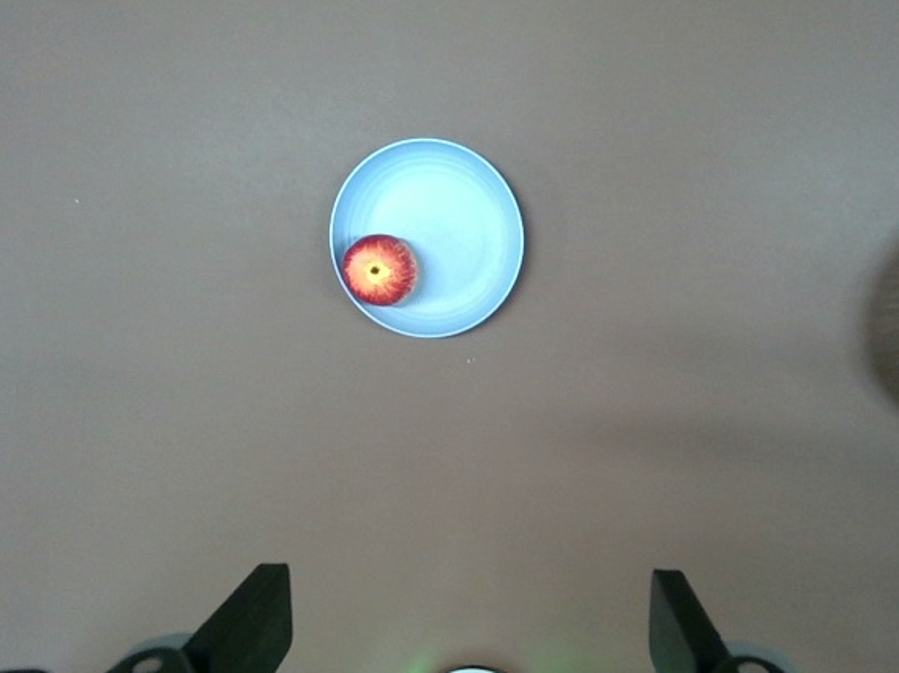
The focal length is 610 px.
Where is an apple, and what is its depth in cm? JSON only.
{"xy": [380, 263], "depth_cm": 58.7}
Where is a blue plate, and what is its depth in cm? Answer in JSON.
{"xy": [429, 193], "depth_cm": 62.5}
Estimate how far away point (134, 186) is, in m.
0.641
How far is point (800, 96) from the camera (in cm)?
59.7
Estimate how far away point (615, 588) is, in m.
0.720
